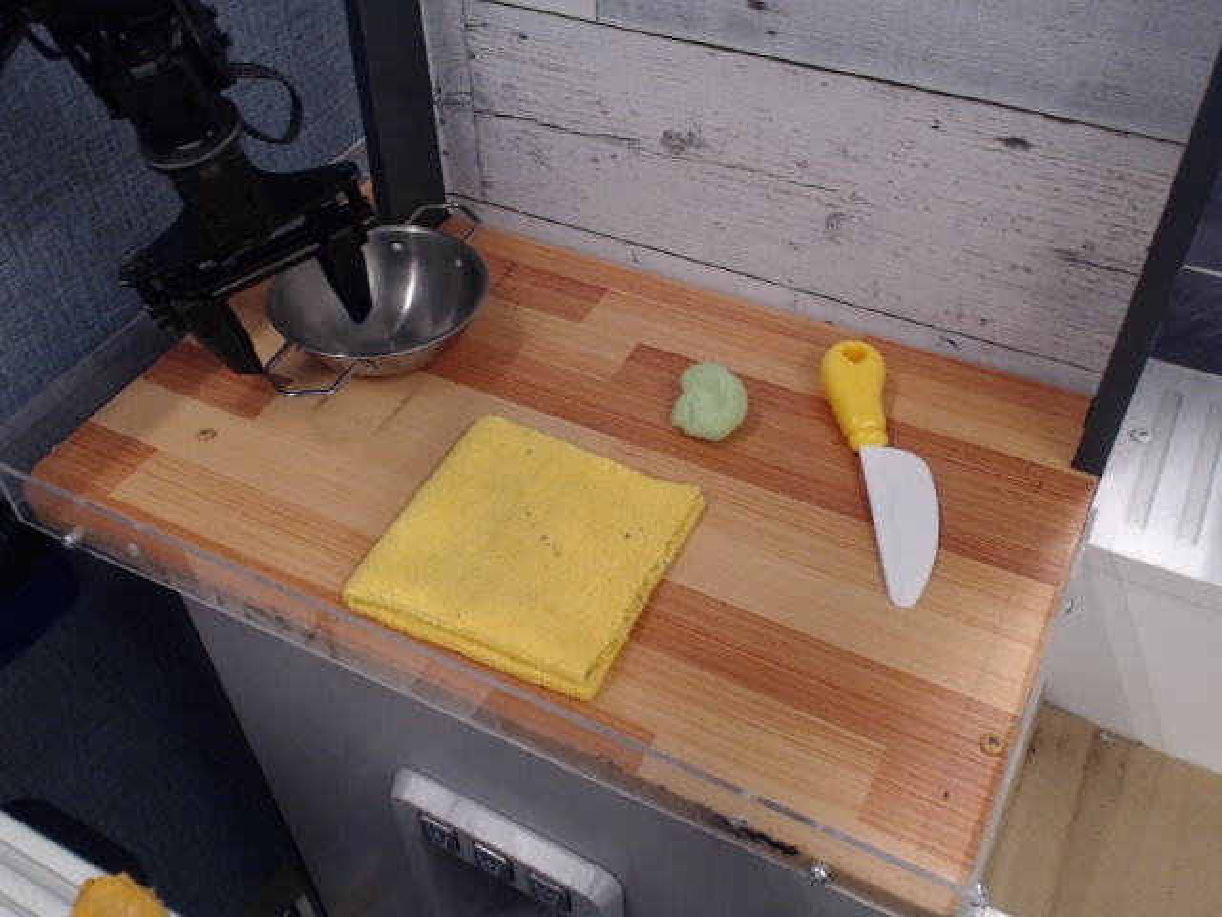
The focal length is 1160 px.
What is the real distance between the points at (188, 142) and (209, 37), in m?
0.038
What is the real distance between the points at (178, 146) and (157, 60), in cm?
3.3
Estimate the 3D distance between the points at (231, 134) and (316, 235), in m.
0.065
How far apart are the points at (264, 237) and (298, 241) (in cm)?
2.1
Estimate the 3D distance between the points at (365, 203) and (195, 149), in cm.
8.1
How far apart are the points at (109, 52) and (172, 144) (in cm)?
3.5
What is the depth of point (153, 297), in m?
0.465
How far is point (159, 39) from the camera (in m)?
0.403
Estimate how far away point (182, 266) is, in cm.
45.5
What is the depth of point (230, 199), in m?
0.442
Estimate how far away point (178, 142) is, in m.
0.418
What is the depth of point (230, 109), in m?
0.430
